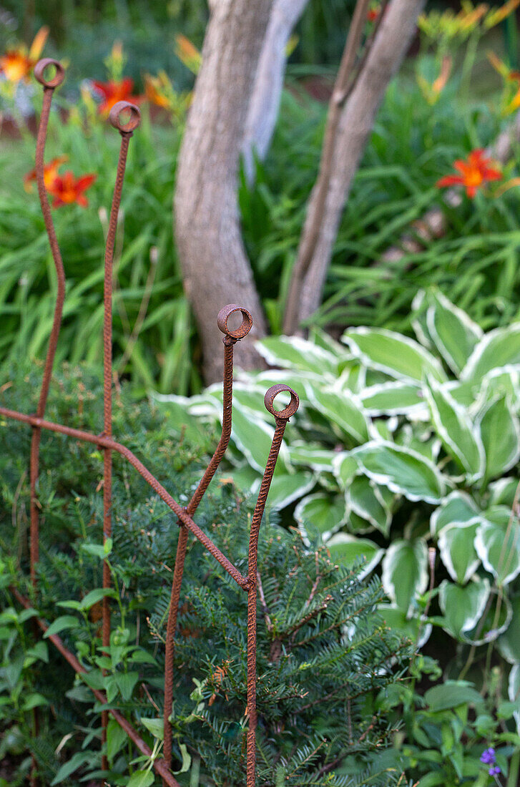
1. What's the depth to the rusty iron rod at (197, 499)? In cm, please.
97.5 centimeters.
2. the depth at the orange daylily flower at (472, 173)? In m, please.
1.755 meters.
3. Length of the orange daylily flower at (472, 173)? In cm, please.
10.6 centimeters.
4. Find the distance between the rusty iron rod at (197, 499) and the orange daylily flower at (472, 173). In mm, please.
1029 millimeters.
